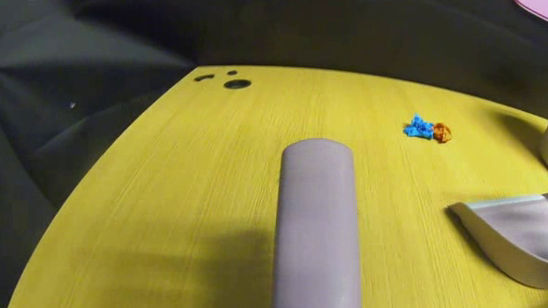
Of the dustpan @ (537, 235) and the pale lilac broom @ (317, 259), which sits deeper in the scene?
the dustpan
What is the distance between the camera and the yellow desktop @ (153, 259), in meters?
0.244m
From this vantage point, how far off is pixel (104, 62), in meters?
0.596m
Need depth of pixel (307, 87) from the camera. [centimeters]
57.9cm
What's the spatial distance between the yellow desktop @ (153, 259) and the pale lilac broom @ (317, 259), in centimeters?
19.9cm
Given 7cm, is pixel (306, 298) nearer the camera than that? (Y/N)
N
